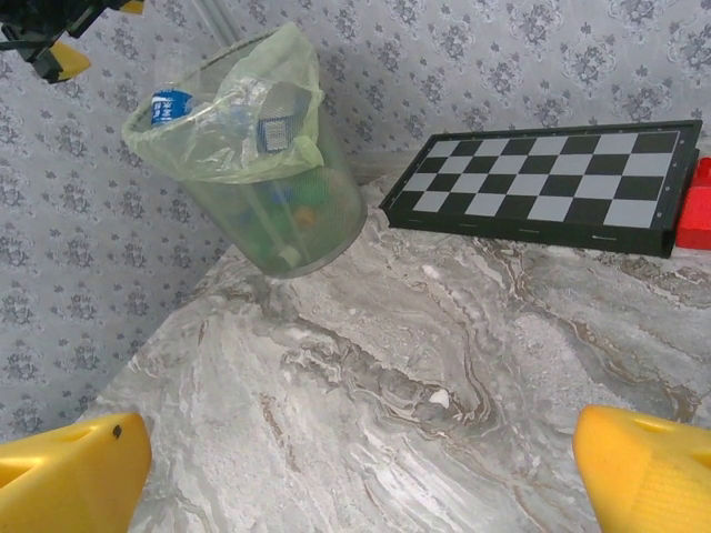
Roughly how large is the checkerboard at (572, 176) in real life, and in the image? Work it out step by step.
Real size: about 35.2 cm
Edge pixels: (416, 160), (685, 188)
Apparent size = sqrt((685 - 416)^2 + (188 - 160)^2) = 270 px
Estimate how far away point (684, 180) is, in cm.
44.1
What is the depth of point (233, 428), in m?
0.521
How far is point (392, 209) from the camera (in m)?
0.621
